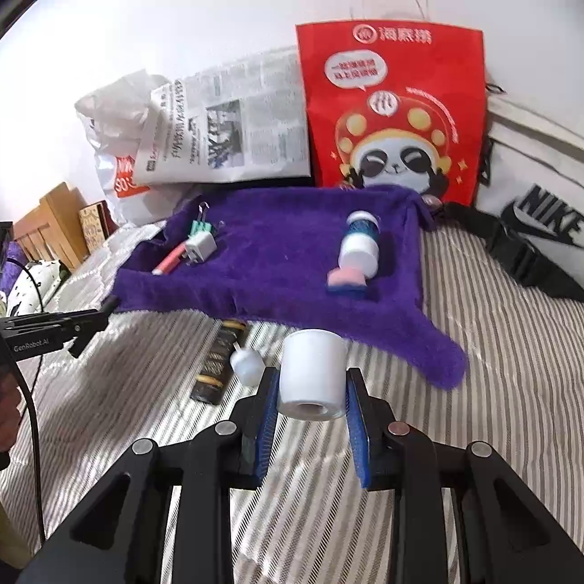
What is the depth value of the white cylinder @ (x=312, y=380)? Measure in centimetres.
Somewhere near 10.2 centimetres.
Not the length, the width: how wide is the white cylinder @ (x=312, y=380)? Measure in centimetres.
It measures about 2.6 centimetres.
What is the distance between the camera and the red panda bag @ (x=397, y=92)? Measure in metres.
About 0.247 metres from the camera.
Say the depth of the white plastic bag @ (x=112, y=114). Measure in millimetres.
Its depth is about 259 millimetres.
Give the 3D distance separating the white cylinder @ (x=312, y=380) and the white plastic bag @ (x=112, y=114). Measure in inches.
I'd say 18.3 inches.
